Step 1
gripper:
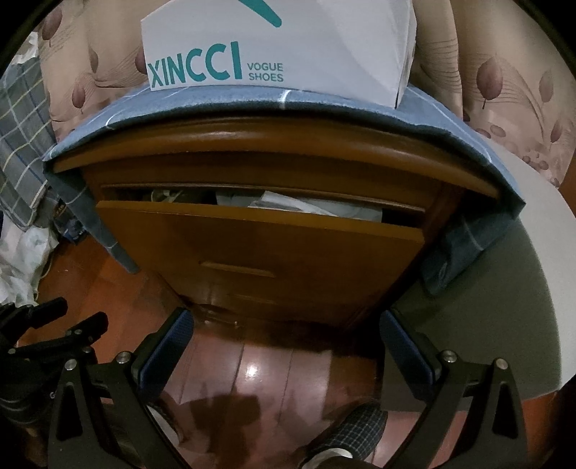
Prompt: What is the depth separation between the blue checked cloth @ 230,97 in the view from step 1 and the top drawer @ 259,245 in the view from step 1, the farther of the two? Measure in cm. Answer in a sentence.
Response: The depth of the top drawer @ 259,245 in the view from step 1 minus the depth of the blue checked cloth @ 230,97 in the view from step 1 comes out to 11.5 cm.

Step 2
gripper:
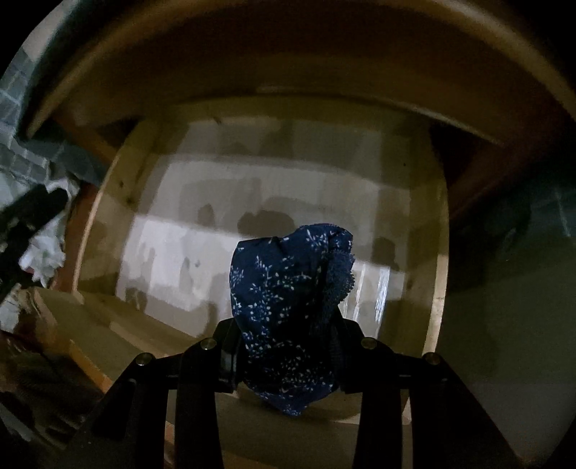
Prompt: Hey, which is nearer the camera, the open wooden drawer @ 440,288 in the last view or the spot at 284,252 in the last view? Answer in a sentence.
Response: Of the open wooden drawer @ 440,288 in the last view and the spot at 284,252 in the last view, the shallower in depth is the spot at 284,252 in the last view.

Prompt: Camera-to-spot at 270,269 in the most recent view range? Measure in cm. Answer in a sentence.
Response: The estimated depth of the spot at 270,269 in the most recent view from the camera is 8.2 cm.

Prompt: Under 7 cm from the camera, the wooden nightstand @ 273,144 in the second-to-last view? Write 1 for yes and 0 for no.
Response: 0

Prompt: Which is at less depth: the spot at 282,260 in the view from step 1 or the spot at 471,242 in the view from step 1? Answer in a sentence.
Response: For the spot at 282,260 in the view from step 1 versus the spot at 471,242 in the view from step 1, closer to the camera is the spot at 471,242 in the view from step 1.

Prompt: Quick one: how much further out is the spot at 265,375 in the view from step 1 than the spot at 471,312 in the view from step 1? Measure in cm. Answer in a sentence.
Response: The difference in camera distance, the spot at 265,375 in the view from step 1 minus the spot at 471,312 in the view from step 1, is 24.9 cm.

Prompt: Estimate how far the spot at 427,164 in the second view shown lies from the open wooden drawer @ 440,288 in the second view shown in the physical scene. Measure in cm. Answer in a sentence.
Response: A string stretched from the open wooden drawer @ 440,288 in the second view shown to the spot at 427,164 in the second view shown would measure 12.3 cm.

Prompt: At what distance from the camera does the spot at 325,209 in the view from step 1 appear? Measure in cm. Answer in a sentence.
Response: The spot at 325,209 in the view from step 1 appears at a camera distance of 20.1 cm.

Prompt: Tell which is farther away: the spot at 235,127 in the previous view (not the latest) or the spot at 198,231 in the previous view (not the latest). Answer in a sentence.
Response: Of the spot at 235,127 in the previous view (not the latest) and the spot at 198,231 in the previous view (not the latest), the one with the larger depth is the spot at 198,231 in the previous view (not the latest).

